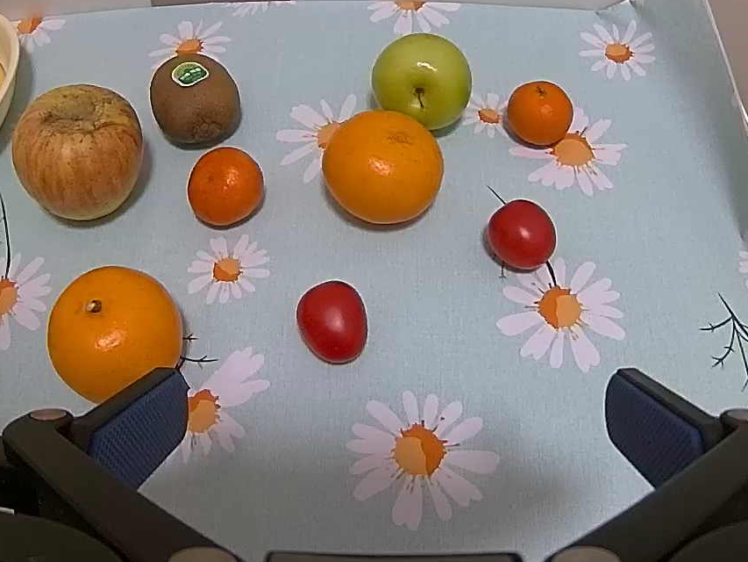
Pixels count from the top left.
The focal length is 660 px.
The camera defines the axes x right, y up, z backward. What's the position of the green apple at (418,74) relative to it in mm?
(15, 77, -339)

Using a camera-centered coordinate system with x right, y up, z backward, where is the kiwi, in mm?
(-107, 67, -342)

